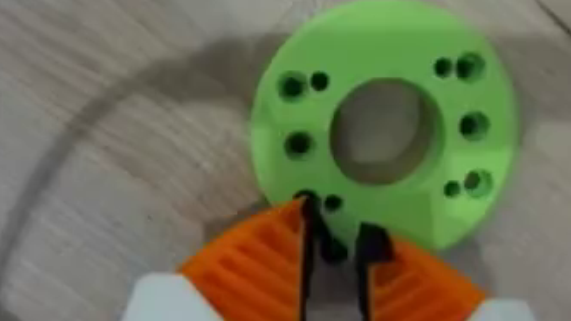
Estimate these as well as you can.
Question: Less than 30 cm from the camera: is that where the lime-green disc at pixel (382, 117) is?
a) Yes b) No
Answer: a

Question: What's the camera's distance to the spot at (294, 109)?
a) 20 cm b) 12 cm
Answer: a

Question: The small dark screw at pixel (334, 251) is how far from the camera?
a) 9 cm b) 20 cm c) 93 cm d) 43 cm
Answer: b

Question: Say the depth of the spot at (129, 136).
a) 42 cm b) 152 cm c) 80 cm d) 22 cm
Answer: d

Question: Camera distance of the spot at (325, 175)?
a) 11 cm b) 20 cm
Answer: b

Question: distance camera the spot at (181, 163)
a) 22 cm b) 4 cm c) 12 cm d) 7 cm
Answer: a

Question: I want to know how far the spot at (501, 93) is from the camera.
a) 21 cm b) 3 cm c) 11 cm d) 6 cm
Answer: a

